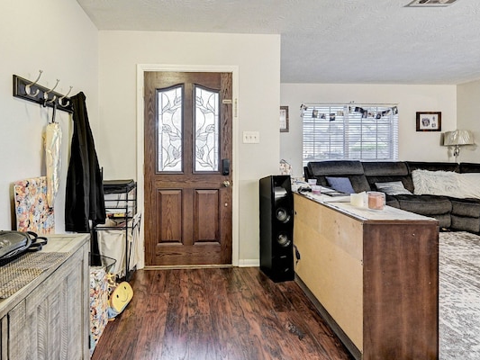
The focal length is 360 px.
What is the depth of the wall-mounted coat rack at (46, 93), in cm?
214.2
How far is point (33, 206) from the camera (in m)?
2.018
